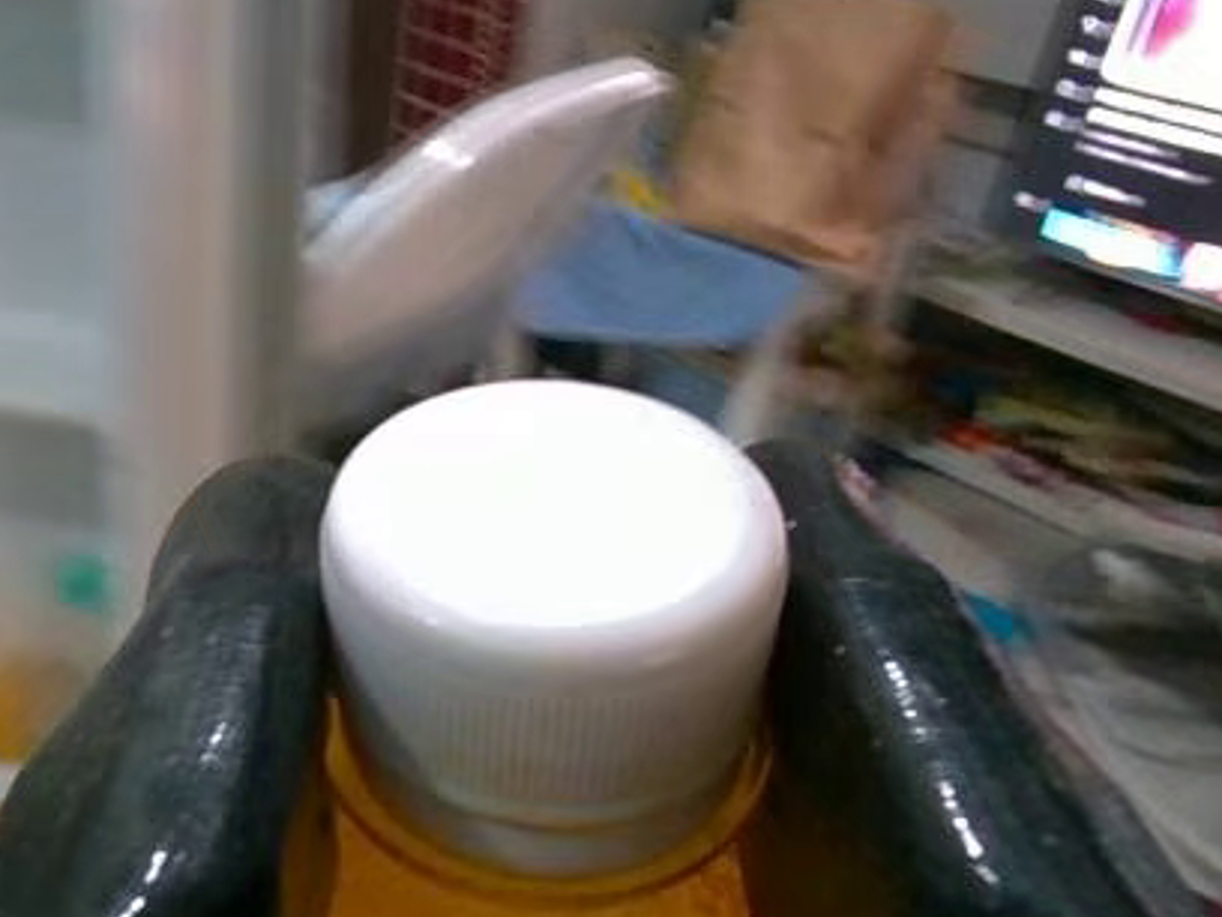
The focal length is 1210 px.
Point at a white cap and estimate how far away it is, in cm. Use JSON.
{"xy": [552, 576], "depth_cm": 6.8}
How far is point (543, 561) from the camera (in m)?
0.07
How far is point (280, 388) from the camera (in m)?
0.61
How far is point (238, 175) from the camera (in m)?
0.53
